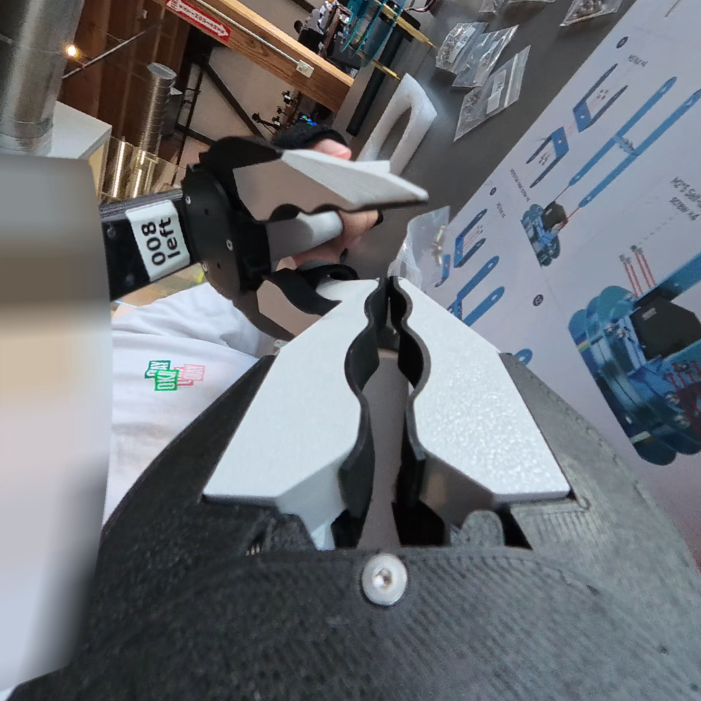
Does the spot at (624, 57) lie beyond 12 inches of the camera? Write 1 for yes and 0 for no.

0

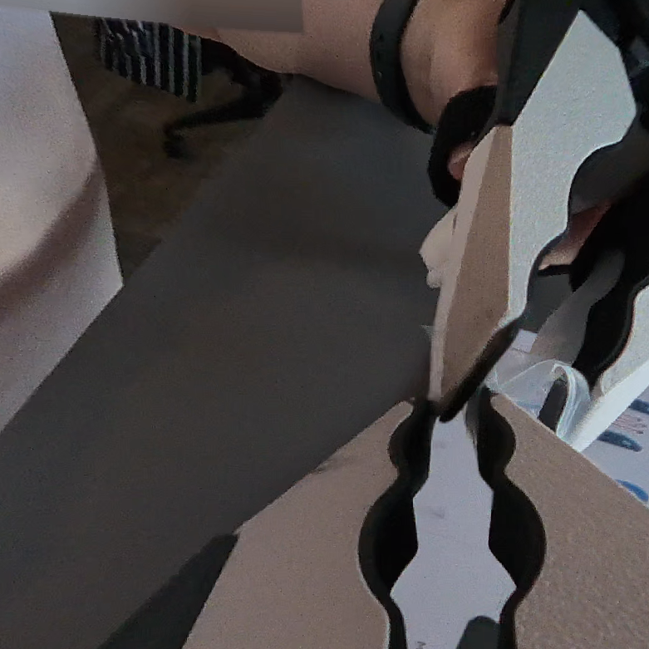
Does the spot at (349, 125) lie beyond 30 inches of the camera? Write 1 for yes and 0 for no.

0

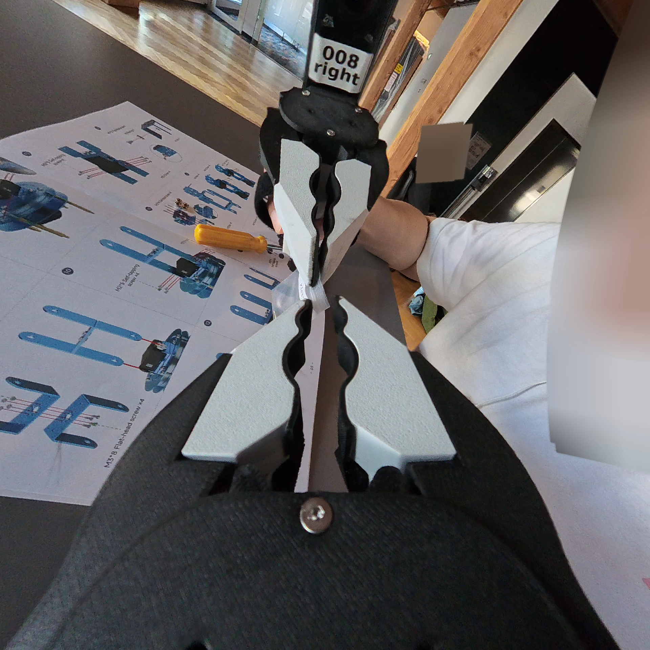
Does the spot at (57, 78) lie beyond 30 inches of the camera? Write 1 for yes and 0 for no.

0

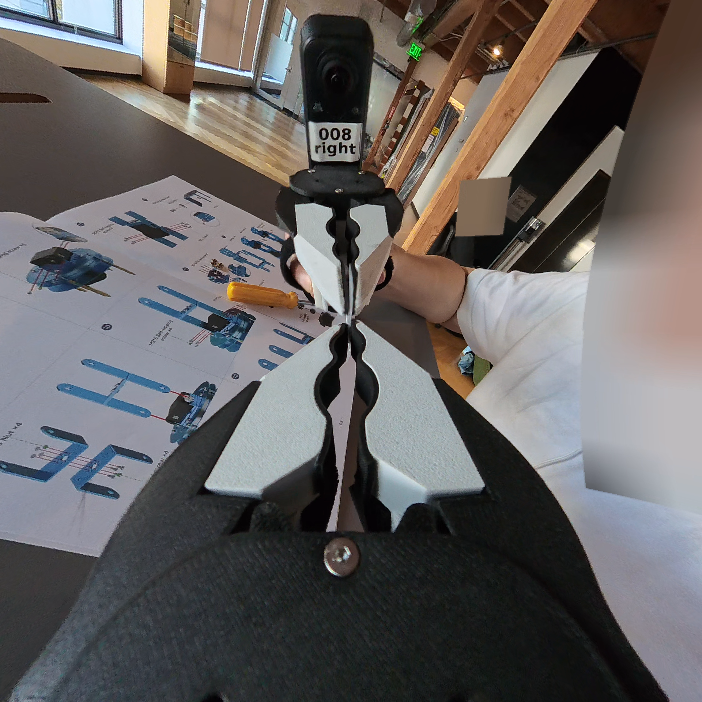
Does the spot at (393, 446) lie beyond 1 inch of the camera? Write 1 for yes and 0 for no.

1

